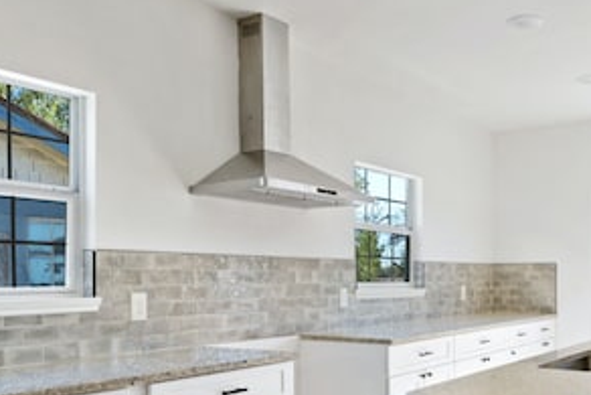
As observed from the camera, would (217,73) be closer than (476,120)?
Yes

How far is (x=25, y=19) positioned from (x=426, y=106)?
9.88 ft

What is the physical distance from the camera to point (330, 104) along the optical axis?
429cm

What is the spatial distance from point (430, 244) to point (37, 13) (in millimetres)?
3147

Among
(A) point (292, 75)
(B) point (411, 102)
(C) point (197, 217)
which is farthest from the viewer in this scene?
(B) point (411, 102)

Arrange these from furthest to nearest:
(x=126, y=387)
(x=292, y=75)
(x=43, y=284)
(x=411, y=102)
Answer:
(x=411, y=102)
(x=292, y=75)
(x=43, y=284)
(x=126, y=387)

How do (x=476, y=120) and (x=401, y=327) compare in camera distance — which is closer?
(x=401, y=327)

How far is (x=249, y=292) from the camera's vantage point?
3582 millimetres

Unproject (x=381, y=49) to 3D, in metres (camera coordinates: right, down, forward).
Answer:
(0.51, -0.85, 4.04)

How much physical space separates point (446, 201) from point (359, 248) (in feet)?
3.75

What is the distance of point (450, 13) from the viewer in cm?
345

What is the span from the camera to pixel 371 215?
465 centimetres

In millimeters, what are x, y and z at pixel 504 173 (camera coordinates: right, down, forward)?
(1877, -222, 5942)

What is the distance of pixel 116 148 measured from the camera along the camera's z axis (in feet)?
10.1

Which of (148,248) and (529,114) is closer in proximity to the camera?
(148,248)

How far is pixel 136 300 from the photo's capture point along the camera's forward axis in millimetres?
3030

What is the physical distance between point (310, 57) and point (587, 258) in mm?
2922

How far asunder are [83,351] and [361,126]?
2.38m

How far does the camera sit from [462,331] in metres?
4.00

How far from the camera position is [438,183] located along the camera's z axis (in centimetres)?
524

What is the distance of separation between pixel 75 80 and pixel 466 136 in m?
3.55

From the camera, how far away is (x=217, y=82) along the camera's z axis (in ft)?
11.6

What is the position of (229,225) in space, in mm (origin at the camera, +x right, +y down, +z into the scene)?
(-317, 152, 3540)
